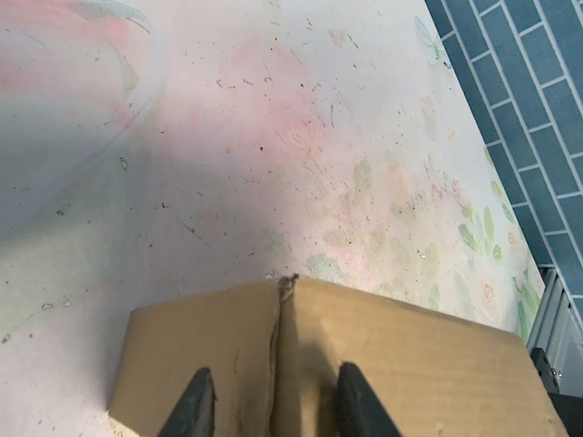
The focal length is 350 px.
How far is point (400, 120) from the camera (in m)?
0.47
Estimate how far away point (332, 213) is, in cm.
34.2
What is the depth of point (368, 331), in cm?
10.6
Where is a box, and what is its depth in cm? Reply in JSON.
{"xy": [274, 335], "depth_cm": 9.2}
